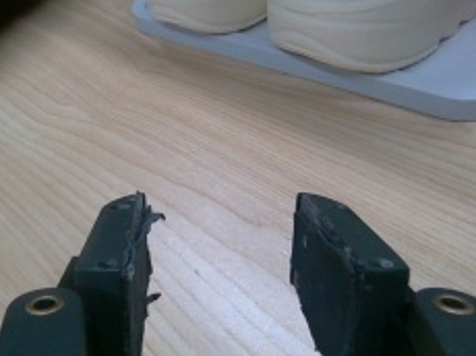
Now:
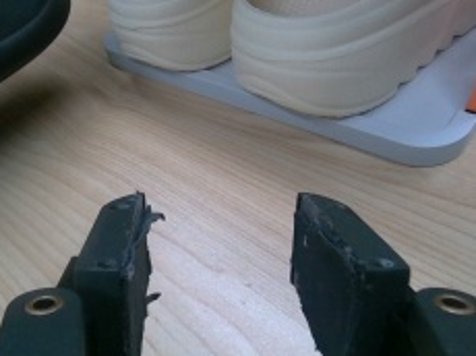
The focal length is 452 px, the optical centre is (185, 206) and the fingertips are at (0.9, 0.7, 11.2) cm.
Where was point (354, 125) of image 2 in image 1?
[394, 80]
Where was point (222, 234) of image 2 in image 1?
[259, 190]
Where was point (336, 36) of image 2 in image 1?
out of view
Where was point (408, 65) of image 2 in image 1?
[450, 19]
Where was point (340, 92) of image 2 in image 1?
[380, 45]
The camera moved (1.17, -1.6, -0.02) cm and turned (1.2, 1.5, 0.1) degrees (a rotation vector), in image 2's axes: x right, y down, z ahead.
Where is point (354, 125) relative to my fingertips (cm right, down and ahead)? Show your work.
Same point in image 1: (394, 80)
Lens distortion: small
Corrected for the turn = (394, 80) rotated by (-1.2, -1.5, -0.1) degrees = (378, 91)
Parallax in y = 91 − 125 = -34 px
Pixels from centre = 91 − 206 = -115 px
Depth = (focal length × move down − pixels from centre × move ahead) ÷ parallax = (452 × (-1.6) − (-115) × (-0.02)) ÷ (-34) = (-723.2 − 2.3) ÷ (-34) = -725.5 ÷ (-34) = 21.3 cm
Right of the camera = (x − centre x) × depth ÷ focal length = (354 − 185) × 21.3 ÷ 452 = 8.0 cm
Down from the camera = (y − centre y) × depth ÷ focal length = (125 − 206) × 21.3 ÷ 452 = -3.8 cm
Offset = (right, down, depth) − fingertips = (8.0, -3.8, 21.3) − (0.9, 0.7, 11.2) = (7.1, -4.5, 10.1) cm
Between the fingers? no
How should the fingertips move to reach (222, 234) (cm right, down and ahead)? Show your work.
Same point in image 1: (259, 190)
Lens distortion: small
Corrected for the turn = (259, 190) rotated by (-1.2, -1.5, -0.1) degrees = (247, 199)
Parallax in y = 199 − 234 = -35 px
Pixels from centre = 199 − 206 = -7 px
Depth = (focal length × move down − pixels from centre × move ahead) ÷ parallax = (452 × (-1.6) − (-7) × (-0.02)) ÷ (-35) = (-723.2 − 0.14) ÷ (-35) = -723.34 ÷ (-35) = 20.7 cm
Right of the camera = (x − centre x) × depth ÷ focal length = (222 − 185) × 20.7 ÷ 452 = 1.7 cm
Down from the camera = (y − centre y) × depth ÷ focal length = (234 − 206) × 20.7 ÷ 452 = 1.3 cm
Offset = (right, down, depth) − fingertips = (1.7, 1.3, 20.7) − (0.9, 0.7, 11.2) = (0.8, 0.6, 9.5) cm
Between the fingers? no
